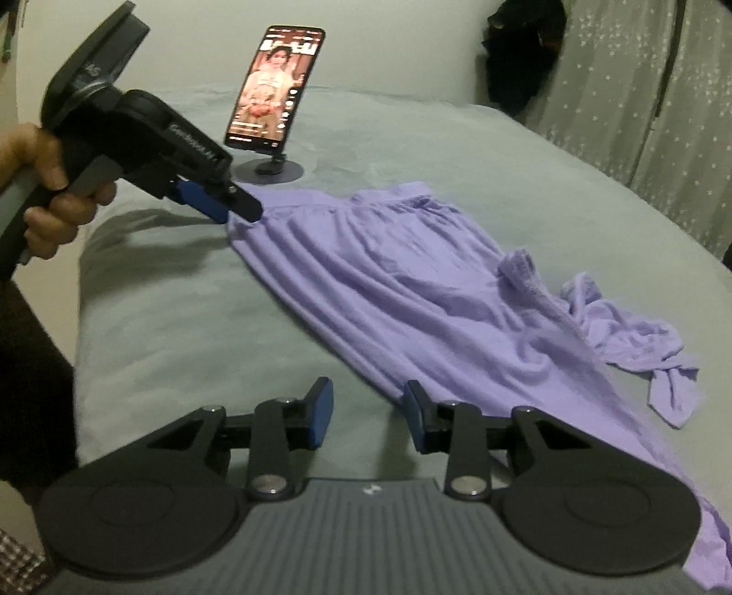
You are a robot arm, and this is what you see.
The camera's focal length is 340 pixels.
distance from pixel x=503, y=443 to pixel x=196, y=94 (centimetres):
102.7
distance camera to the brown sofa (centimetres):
Not found
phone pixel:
x=274, y=87
